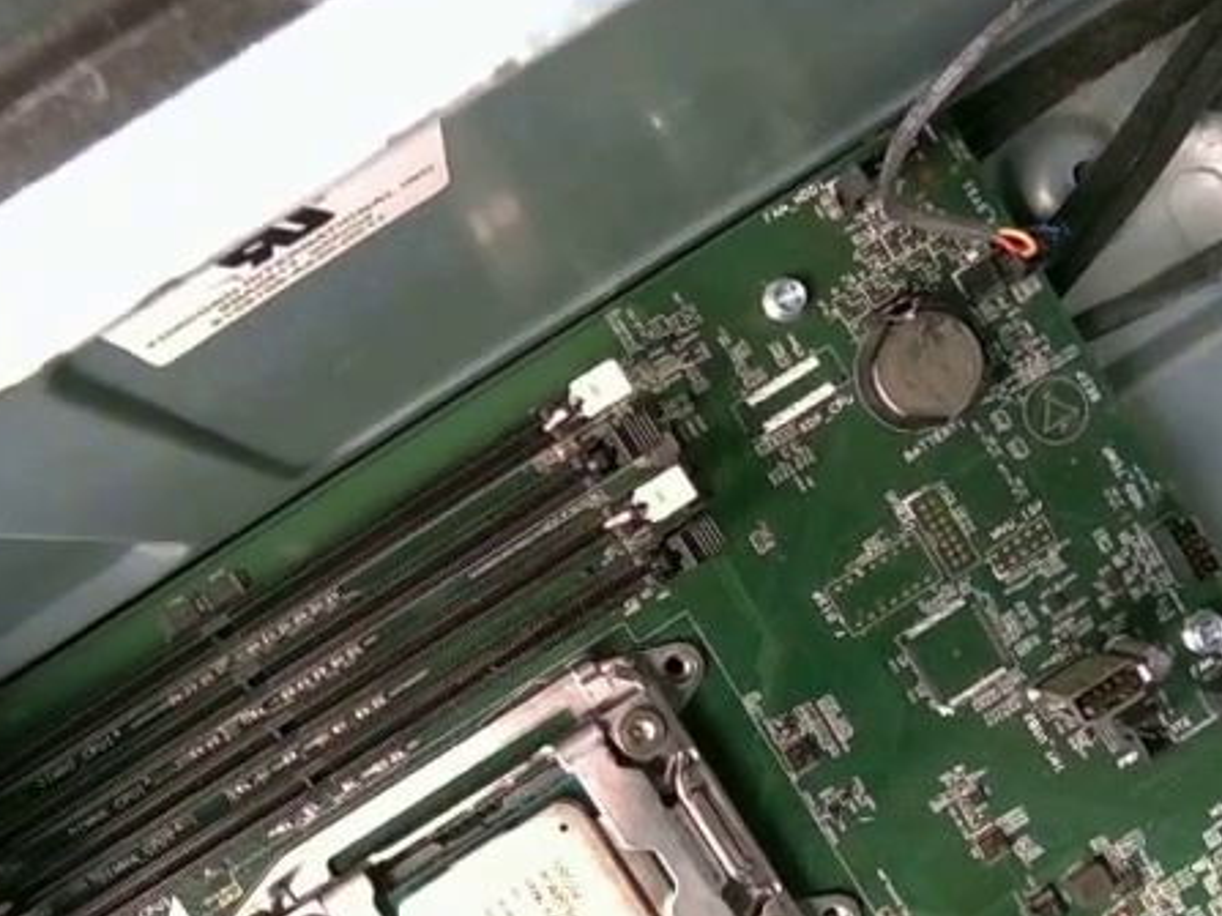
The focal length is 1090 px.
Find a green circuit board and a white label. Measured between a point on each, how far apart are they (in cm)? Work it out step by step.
Green circuit board: at (1160, 884), depth ≈ 20.3 cm
White label: at (310, 236), depth ≈ 8.7 cm
Gap in the image plane ≈ 16.2 cm
Depth gap = 20.3 - 8.7 = 11.6 cm
Straight-line distance = √(gap in the image plane² + depth gap²) = √(16.2² + 11.6²) = 19.9 cm
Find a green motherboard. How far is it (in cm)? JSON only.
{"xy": [832, 488], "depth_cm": 19.9}
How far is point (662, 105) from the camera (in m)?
0.112
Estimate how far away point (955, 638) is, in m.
0.200
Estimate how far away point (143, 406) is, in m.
0.101
